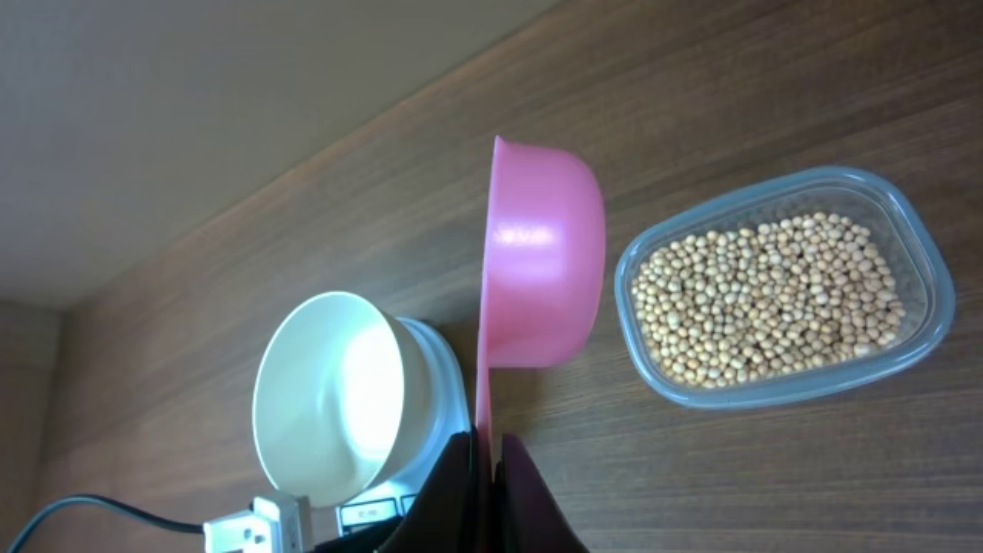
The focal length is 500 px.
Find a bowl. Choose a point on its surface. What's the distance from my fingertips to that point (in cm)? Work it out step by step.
Where the fingertips would meet: pixel (485, 458), depth ≈ 9.5 cm
Bowl: pixel (845, 191), depth ≈ 27.4 cm
Forward = object depth − fingertip depth = 27.4 − 9.5 = 17.9 cm
Right of the fingertips ≈ 20.0 cm
Down from the fingertips ≈ -8.2 cm
Straight-line distance = √(forward² + right² + down²) = √(17.9² + 20.0² + (-8.2)²) = 28.1 cm
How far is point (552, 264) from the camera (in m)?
0.099
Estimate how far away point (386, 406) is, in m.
0.444
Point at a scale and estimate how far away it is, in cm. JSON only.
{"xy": [384, 501], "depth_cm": 43.3}
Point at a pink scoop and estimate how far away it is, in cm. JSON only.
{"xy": [558, 312], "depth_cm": 10.2}
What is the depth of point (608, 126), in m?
0.434
